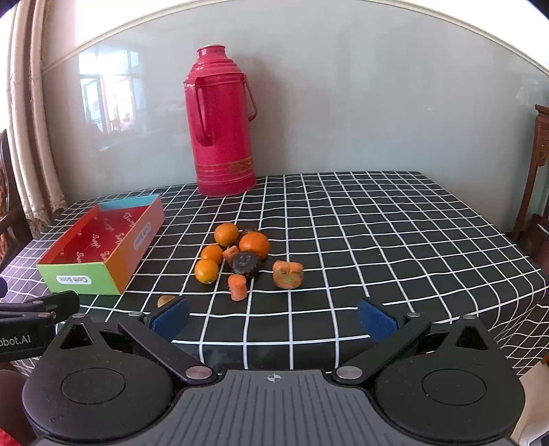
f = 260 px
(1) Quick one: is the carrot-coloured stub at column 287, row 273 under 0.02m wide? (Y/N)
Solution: N.
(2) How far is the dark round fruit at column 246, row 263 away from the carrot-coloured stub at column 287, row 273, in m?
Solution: 0.058m.
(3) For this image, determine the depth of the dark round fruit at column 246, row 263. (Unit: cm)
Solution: 31.8cm.
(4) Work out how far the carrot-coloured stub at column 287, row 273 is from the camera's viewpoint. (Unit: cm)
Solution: 28.7cm.
